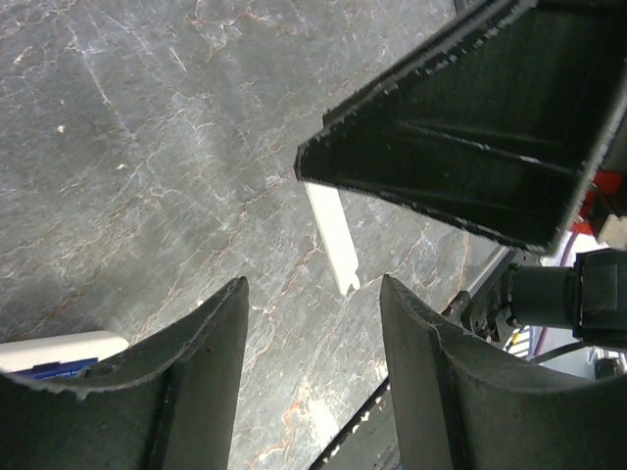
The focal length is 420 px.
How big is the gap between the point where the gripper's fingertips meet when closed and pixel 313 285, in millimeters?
111

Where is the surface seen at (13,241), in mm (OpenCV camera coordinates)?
(-110, 2, 155)

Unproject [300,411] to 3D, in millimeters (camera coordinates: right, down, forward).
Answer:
(-8, 105, 249)

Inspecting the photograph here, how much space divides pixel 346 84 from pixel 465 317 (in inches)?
9.23

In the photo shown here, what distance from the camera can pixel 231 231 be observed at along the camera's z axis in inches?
8.70

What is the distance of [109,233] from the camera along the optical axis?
0.18 meters

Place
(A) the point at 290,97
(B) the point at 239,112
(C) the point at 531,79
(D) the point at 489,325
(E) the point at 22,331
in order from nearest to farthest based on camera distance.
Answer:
(C) the point at 531,79 → (E) the point at 22,331 → (B) the point at 239,112 → (A) the point at 290,97 → (D) the point at 489,325

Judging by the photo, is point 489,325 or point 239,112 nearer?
point 239,112

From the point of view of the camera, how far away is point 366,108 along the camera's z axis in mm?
122

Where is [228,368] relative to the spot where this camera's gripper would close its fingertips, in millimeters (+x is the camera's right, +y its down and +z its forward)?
(-23, 16, -37)

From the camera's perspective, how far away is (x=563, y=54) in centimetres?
9.6

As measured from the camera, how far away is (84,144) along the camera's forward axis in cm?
17.3

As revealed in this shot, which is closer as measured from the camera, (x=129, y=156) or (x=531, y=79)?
(x=531, y=79)

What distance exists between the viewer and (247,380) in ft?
0.73

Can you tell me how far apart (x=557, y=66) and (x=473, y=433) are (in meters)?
0.09

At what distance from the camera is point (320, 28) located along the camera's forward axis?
27.4cm

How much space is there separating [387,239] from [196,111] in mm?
168

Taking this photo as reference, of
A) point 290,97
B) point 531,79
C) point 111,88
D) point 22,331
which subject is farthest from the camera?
point 290,97

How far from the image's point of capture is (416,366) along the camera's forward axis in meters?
0.09

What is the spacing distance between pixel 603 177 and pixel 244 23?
0.644 feet

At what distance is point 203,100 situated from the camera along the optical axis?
21.2 centimetres

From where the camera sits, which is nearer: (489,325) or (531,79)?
(531,79)

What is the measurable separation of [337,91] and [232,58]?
0.270 ft

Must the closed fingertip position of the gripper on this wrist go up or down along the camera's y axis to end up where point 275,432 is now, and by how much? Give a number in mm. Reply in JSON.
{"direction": "down", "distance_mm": 91}

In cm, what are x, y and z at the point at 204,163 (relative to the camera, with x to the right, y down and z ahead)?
(-5.4, -3.6, 21.2)

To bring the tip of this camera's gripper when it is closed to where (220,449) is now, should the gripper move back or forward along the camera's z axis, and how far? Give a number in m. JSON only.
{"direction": "back", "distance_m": 0.045}

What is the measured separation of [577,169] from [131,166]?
6.61 inches
